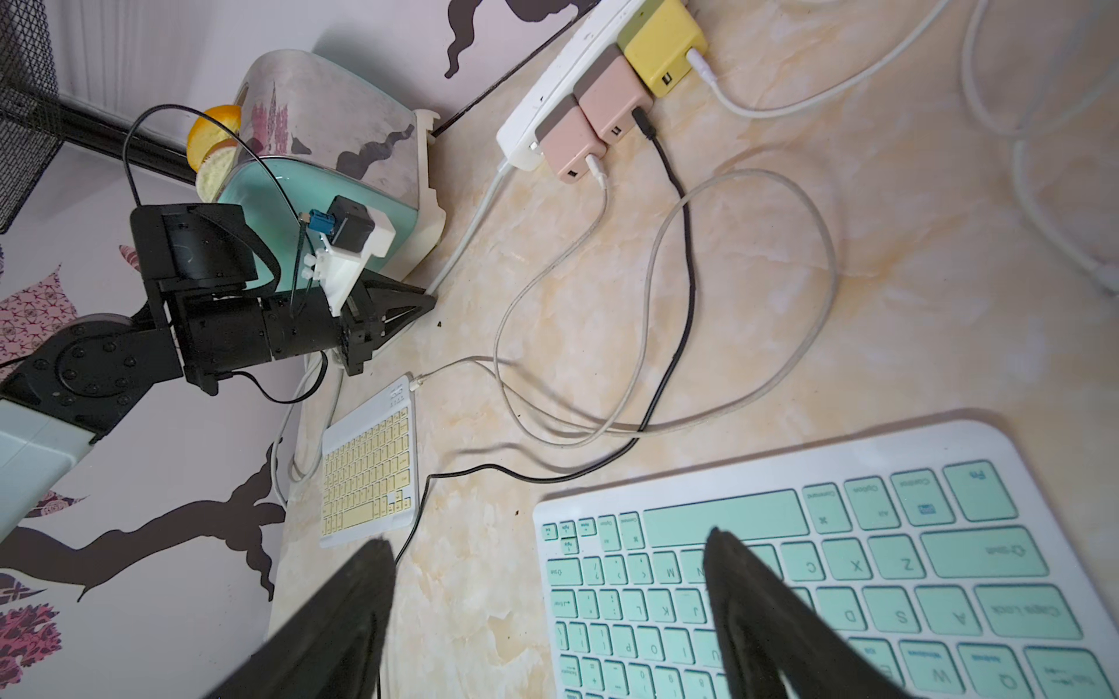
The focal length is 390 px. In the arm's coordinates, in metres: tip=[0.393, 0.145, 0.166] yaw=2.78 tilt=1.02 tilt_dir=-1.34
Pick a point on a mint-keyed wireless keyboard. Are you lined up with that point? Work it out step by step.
Mint-keyed wireless keyboard: pixel (903, 528)
Going straight down, the gripper lands at: (747, 516)
Gap right in the picture ≈ 0.060 m
Gap up in the picture ≈ -0.001 m
Picture right, in the arm's axes = (cos(yaw), sin(yaw)) = (cos(2.78), sin(2.78)) = (-0.935, 0.354)
Picture up, in the arm's axes = (-sin(yaw), cos(yaw)) = (-0.354, -0.935)
Move = gap right × picture right + gap up × picture up = 0.060 × (-0.935, 0.354) + (-0.001) × (-0.354, -0.935) = (-0.056, 0.022) m
New position = tip + move = (0.393, 0.145) + (-0.056, 0.022) = (0.337, 0.167) m
Length of the move = √((-0.056)² + 0.022²) = 0.060 m
Lined up (within 0.02 m)? 0.060 ≥ 0.02, so no
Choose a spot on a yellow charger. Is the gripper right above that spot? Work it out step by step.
Yellow charger: pixel (658, 37)
Going straight down, the gripper lands at: (747, 516)
Gap right in the picture ≈ -0.003 m
Gap up in the picture ≈ 0.277 m
Picture right, in the arm's axes = (cos(yaw), sin(yaw)) = (cos(2.78), sin(2.78)) = (-0.935, 0.354)
Picture up, in the arm's axes = (-sin(yaw), cos(yaw)) = (-0.354, -0.935)
Move = gap right × picture right + gap up × picture up = -0.003 × (-0.935, 0.354) + 0.277 × (-0.354, -0.935) = (-0.095, -0.260) m
New position = tip + move = (0.393, 0.145) + (-0.095, -0.260) = (0.298, -0.115) m
Length of the move = √((-0.095)² + (-0.260)²) = 0.277 m
Lined up (within 0.02 m)? 0.277 ≥ 0.02, so no
